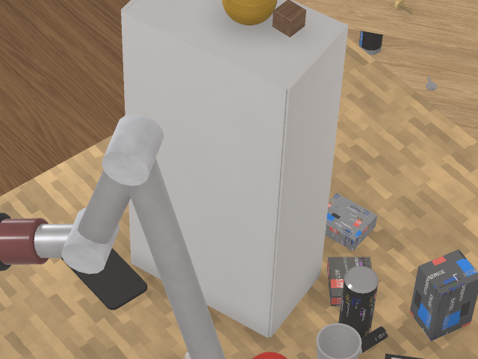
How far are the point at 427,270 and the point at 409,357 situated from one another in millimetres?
142

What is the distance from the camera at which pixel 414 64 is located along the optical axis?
3603 mm

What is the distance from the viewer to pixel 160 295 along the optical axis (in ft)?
7.97

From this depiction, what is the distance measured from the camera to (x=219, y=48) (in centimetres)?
201.4

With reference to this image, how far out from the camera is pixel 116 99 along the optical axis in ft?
12.35

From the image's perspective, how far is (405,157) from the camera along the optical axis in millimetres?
2652

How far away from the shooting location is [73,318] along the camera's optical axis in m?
2.39

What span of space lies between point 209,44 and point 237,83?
0.07 m

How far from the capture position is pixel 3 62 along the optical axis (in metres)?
3.84

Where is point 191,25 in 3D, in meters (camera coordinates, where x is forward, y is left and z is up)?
(2.043, 0.065, 0.212)

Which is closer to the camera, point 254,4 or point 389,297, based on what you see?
point 254,4

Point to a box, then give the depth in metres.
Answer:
[444, 295], 2.298 metres

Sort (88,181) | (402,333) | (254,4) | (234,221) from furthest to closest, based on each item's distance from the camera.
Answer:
(88,181) → (402,333) → (234,221) → (254,4)

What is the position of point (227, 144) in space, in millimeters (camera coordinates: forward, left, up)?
(2113, 16, 50)

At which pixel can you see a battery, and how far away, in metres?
(373, 339), 2.359 metres

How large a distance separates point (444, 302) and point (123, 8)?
0.69m

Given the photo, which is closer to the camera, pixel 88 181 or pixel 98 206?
pixel 98 206

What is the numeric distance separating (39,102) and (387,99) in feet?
4.16

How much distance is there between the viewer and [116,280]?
2437mm
